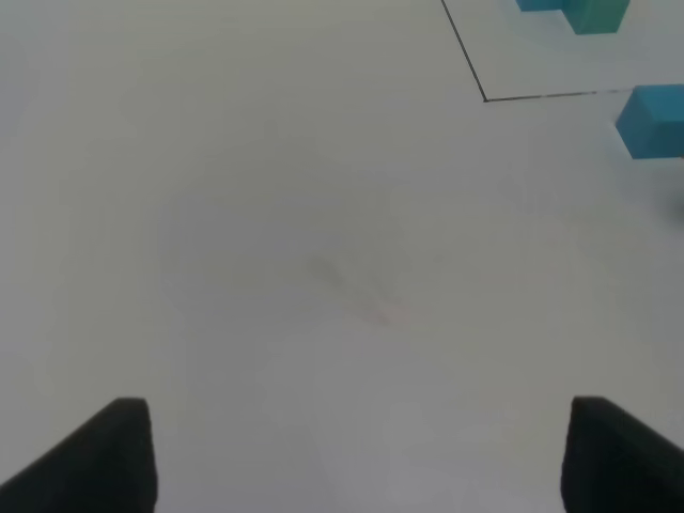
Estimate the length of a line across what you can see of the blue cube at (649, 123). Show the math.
Actual size ≈ 5.5 cm
Edges: (649, 86), (649, 158)
Size in pixels = 158 − 86 = 72 px
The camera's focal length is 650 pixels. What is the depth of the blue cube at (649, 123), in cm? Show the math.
Depth = focal length × actual size ÷ size in pixels = 650 × 5.5 ÷ 72 = 49.7 cm
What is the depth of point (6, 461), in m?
0.331
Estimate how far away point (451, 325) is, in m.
0.403
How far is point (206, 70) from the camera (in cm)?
51.8
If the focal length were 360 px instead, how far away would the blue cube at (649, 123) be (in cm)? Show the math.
Depth = focal length × actual size ÷ size in pixels = 360 × 5.5 ÷ 72 = 27.5 cm
